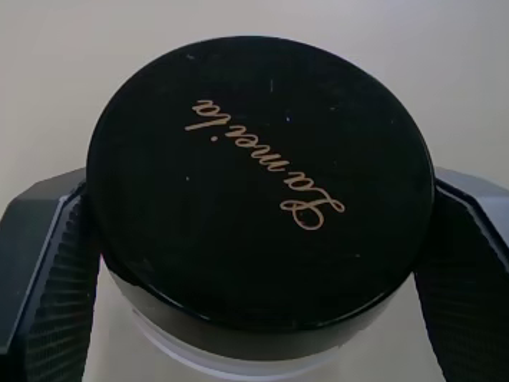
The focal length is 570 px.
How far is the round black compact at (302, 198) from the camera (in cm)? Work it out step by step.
Actual size ≈ 4.7 cm
Opposite edges: (89, 198), (432, 198)
Size in pixels = 432 - 89 = 343 px
Depth = focal length * actual size / size in pixels = 570 * 4.7 / 343 = 7.8 cm
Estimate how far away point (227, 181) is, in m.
0.079
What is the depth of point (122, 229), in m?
0.075
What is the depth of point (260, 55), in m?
0.093
